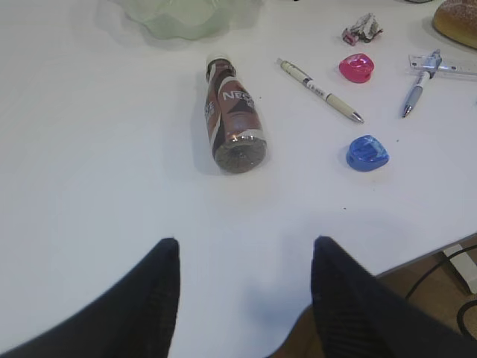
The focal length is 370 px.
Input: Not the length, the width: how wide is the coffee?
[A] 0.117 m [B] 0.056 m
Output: B
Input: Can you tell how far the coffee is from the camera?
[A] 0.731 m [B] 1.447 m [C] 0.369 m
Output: C
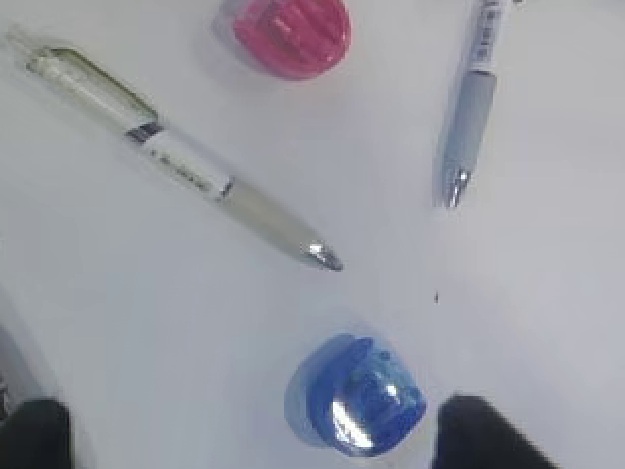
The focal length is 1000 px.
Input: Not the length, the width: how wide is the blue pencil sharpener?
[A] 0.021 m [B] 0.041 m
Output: B
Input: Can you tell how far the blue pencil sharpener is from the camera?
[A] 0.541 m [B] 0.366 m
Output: B
